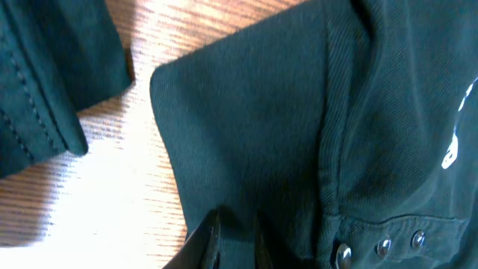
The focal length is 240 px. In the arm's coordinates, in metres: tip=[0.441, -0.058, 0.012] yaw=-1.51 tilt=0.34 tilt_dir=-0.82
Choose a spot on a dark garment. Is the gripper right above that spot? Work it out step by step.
Dark garment: at (316, 112)
Spot straight below the gripper: (233, 214)
Gap right in the image ≈ 0.025 m
Gap up in the image ≈ 0.044 m
Image right, in the arm's axes = (cos(yaw), sin(yaw)) = (cos(-1.51), sin(-1.51)) = (0.061, -0.998)
Image up, in the arm's axes = (-sin(yaw), cos(yaw)) = (0.998, 0.061)
Move = gap right × image right + gap up × image up = 0.025 × (0.061, -0.998) + 0.044 × (0.998, 0.061) = (0.045, -0.022) m
New position = tip + move = (0.441, -0.058) + (0.045, -0.022) = (0.486, -0.080) m
Distance to move = √(0.045² + (-0.022)²) = 0.050 m
Lined up (within 0.02 m)? 0.050 ≥ 0.02, so no
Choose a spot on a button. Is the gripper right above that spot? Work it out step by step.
Button: at (419, 235)
Spot straight below the gripper: (233, 214)
Gap right in the image ≈ 0.104 m
Gap up in the image ≈ -0.028 m
Image right, in the arm's axes = (cos(yaw), sin(yaw)) = (cos(-1.51), sin(-1.51)) = (0.061, -0.998)
Image up, in the arm's axes = (-sin(yaw), cos(yaw)) = (0.998, 0.061)
Move = gap right × image right + gap up × image up = 0.104 × (0.061, -0.998) + (-0.028) × (0.998, 0.061) = (-0.022, -0.105) m
New position = tip + move = (0.441, -0.058) + (-0.022, -0.105) = (0.419, -0.163) m
Distance to move = √((-0.022)² + (-0.105)²) = 0.107 m
Lined up (within 0.02 m)? 0.107 ≥ 0.02, so no
